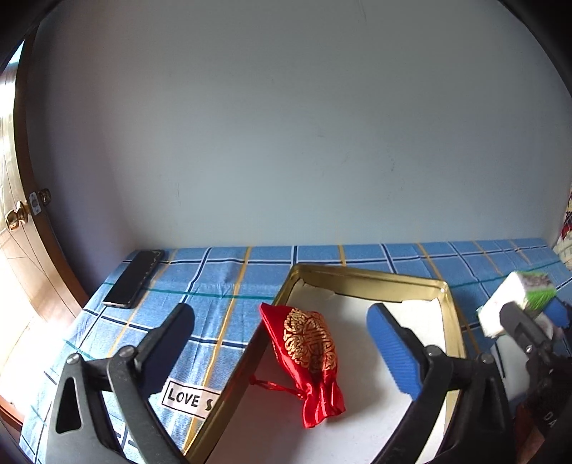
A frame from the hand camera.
Measured from the camera, the red pouch at pixel (307, 353) is 16.4 cm away.
Relative to the camera, the gold tin at pixel (361, 277) sits at a depth of 24.3 cm.
The camera is separated from the spot at (202, 162) by 32.1 cm.
The range from the camera to the spot at (374, 99) is 24.4 cm.
The range from the camera to the spot at (440, 163) is 27.6 cm.
The camera is separated from the spot at (314, 81) by 24.2 cm.
Of the two, the spot at (220, 322) and the spot at (100, 209), the one nearest the camera is the spot at (220, 322).
